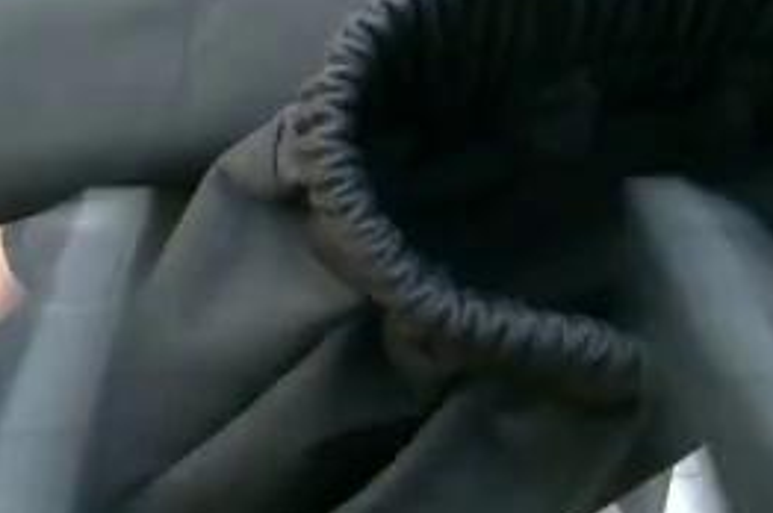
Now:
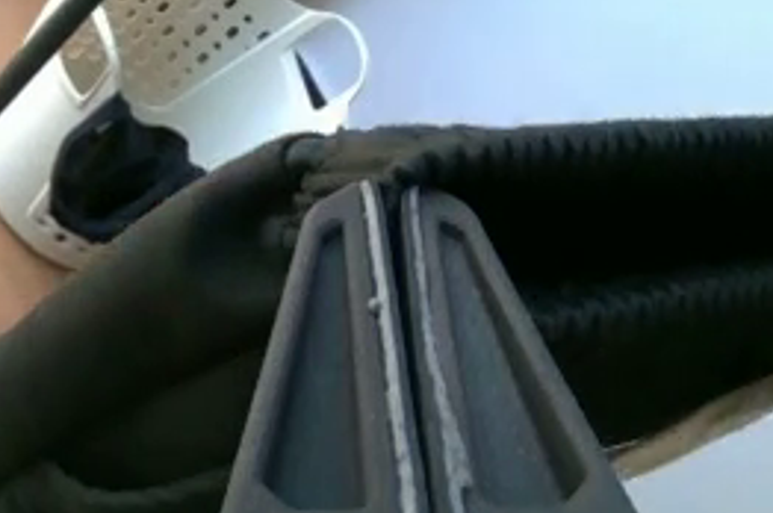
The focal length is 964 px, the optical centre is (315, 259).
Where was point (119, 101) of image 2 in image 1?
out of view
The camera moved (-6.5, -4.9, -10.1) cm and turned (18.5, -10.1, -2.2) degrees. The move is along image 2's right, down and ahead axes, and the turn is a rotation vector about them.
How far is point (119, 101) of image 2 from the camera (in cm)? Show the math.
In image 1: out of view, so can't triangulate
Depth by eye ≈ 105.4 cm
